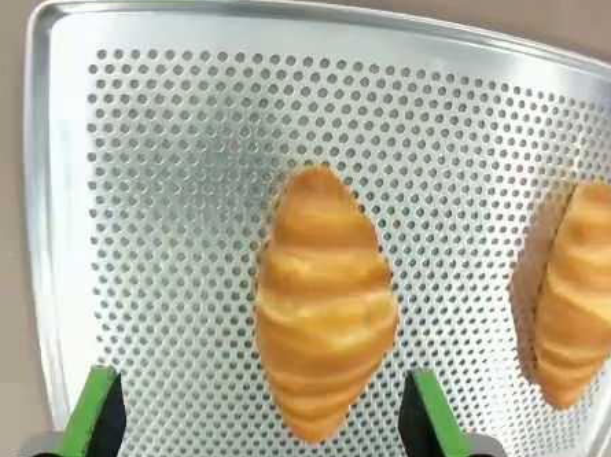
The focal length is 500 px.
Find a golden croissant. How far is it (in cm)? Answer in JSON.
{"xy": [326, 308], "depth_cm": 21.3}
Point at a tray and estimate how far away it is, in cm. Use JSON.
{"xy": [173, 106], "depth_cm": 22.5}
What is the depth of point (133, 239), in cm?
24.2
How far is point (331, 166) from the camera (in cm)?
23.9
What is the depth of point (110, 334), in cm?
25.8
